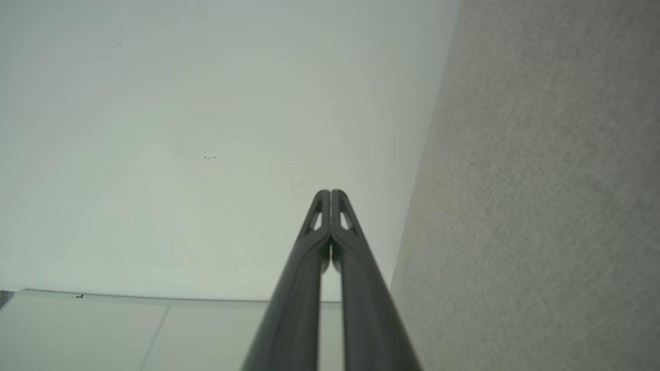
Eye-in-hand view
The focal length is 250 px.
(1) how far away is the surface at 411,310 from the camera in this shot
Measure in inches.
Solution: 15 in
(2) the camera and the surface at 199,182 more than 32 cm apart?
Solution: yep
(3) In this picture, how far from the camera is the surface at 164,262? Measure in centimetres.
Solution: 91 cm
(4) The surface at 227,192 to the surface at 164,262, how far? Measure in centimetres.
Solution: 45 cm
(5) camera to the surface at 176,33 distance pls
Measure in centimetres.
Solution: 51 cm
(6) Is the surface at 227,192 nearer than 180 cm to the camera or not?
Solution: yep
